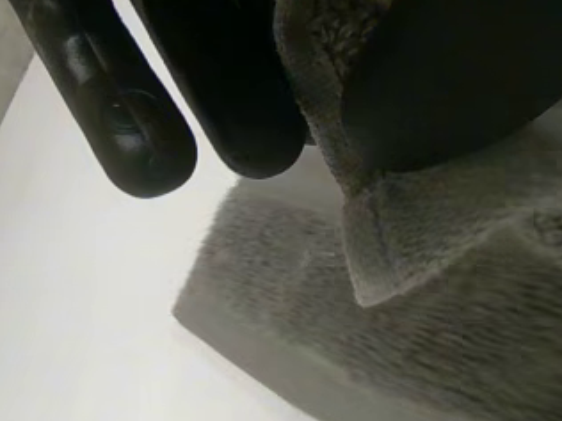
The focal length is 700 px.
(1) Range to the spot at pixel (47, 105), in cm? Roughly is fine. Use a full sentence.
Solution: From the viewpoint of this photo, the spot at pixel (47, 105) is 61 cm away.
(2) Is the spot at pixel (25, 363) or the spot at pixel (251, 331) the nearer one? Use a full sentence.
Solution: Of the spot at pixel (25, 363) and the spot at pixel (251, 331), the lower depth value goes to the spot at pixel (251, 331).
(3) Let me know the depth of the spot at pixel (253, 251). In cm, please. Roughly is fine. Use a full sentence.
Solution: Relative to the camera, the spot at pixel (253, 251) sits at a depth of 31 cm.
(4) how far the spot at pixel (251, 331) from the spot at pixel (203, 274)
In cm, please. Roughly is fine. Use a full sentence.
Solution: As the crow flies, the spot at pixel (251, 331) to the spot at pixel (203, 274) is 5 cm.
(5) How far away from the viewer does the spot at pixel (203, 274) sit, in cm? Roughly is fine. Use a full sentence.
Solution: The distance between the lens and the spot at pixel (203, 274) is 33 cm.
